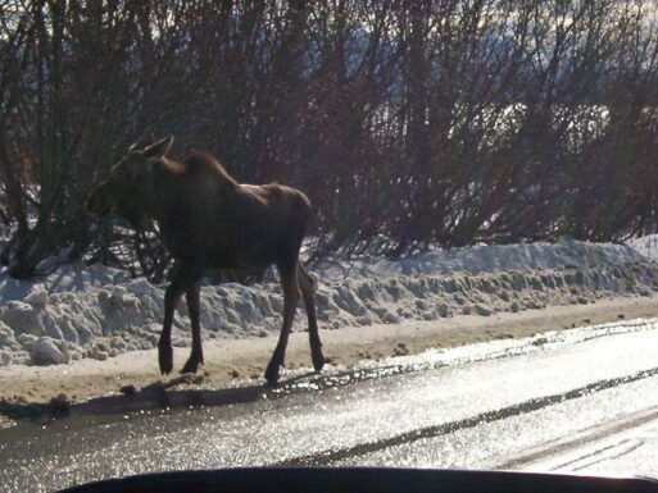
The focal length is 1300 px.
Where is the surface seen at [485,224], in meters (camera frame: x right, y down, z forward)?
(3.27, -0.46, 27.37)

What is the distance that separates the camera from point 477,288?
1938 centimetres

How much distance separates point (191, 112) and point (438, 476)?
1409cm

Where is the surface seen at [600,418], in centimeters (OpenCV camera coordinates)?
(207, 131, 996)

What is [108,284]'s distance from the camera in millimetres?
15847

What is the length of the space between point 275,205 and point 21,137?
5.94 metres

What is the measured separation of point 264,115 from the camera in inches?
760

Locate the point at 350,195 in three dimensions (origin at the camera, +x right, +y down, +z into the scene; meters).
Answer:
(0.36, -0.86, 21.78)

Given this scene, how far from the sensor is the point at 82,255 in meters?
17.2

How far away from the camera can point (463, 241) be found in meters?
26.0

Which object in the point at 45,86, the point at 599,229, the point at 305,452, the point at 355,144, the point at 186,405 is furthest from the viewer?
the point at 599,229

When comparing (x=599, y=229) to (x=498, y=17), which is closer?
(x=498, y=17)

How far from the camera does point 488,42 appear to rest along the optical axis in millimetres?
25004

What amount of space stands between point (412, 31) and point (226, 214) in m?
11.6

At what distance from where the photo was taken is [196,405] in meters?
10.4

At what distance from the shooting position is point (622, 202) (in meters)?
31.3

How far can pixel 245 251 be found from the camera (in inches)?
469

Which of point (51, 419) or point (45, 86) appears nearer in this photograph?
point (51, 419)

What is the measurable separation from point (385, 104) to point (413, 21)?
153cm

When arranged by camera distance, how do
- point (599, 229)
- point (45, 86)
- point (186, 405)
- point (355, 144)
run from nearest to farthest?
point (186, 405) < point (45, 86) < point (355, 144) < point (599, 229)

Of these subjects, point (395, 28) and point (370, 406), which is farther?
point (395, 28)

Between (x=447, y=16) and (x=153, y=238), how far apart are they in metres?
8.13

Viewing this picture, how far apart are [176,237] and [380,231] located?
12473mm
